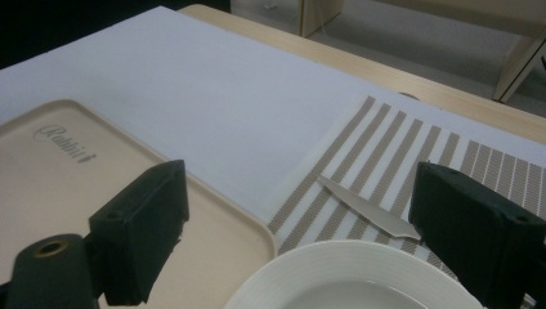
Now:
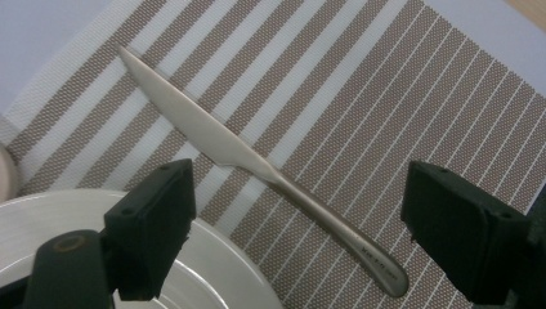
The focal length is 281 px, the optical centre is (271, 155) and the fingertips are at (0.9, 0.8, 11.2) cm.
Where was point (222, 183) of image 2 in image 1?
[399, 250]
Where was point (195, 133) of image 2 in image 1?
[373, 218]
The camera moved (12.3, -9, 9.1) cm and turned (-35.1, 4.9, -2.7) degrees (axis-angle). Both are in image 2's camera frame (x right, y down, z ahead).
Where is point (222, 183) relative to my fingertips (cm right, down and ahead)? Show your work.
In image 1: (399, 250)
Lens distortion: small
Corrected for the turn = (399, 250) rotated by (35.1, -4.9, 2.7) degrees = (368, 77)
Parallax in x = 368 - 222 = 146 px
Pixels from centre = 368 - 271 = 97 px
Depth = (focal length * move right - pixels from centre * move ahead) / parallax = (281 * 12.3 - 97 * 9.1) / 146 = (3456.3 - 882.7) / 146 = 2573.6 / 146 = 17.6 cm
Right of the camera = (x - centre x) * depth / focal length = (222 - 271) * 17.6 / 281 = -3.1 cm
Down from the camera = (y - centre y) * depth / focal length = (183 - 155) * 17.6 / 281 = 1.8 cm
Offset = (right, down, depth) - fingertips = (-3.1, 1.8, 17.6) - (0.9, 0.8, 11.2) = (-4.0, 1.0, 6.4) cm
Between the fingers? no
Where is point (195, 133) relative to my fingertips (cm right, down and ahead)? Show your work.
In image 1: (373, 218)
Lens distortion: small
Corrected for the turn = (373, 218) rotated by (35.1, -4.9, 2.7) degrees = (351, 44)
Parallax in x = 351 - 195 = 156 px
Pixels from centre = 351 - 271 = 80 px
Depth = (focal length * move right - pixels from centre * move ahead) / parallax = (281 * 12.3 - 80 * 9.1) / 156 = (3456.3 - 728) / 156 = 2728.3 / 156 = 17.5 cm
Right of the camera = (x - centre x) * depth / focal length = (195 - 271) * 17.5 / 281 = -4.7 cm
Down from the camera = (y - centre y) * depth / focal length = (133 - 155) * 17.5 / 281 = -1.4 cm
Offset = (right, down, depth) - fingertips = (-4.7, -1.4, 17.5) - (0.9, 0.8, 11.2) = (-5.6, -2.2, 6.3) cm
Between the fingers? no
